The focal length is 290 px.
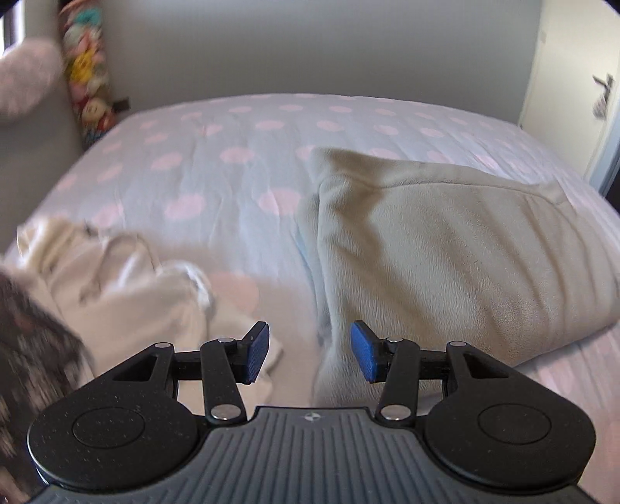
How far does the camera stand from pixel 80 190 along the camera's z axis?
44.4 cm

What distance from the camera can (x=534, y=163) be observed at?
64.8 cm

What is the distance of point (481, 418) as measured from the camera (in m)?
0.053

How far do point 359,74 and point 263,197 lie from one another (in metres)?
1.489

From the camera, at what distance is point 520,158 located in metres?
0.653

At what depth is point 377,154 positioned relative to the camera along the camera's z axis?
0.540m

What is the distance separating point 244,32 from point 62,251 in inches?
61.48

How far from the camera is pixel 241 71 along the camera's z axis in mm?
1347

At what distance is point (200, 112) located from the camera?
2.342 ft

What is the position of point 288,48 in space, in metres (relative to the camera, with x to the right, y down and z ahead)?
(-0.119, -1.196, 1.288)

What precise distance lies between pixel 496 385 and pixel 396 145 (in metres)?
0.614

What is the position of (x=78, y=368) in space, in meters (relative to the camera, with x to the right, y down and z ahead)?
(-0.165, 0.075, 0.148)

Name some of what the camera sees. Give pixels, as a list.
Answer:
- folded beige fleece (446, 248)

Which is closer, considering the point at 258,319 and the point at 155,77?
the point at 258,319

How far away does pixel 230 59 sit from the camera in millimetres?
1285

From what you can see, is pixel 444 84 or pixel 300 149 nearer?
pixel 300 149

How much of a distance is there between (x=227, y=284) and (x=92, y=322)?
0.153m

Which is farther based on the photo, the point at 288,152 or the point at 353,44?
the point at 353,44
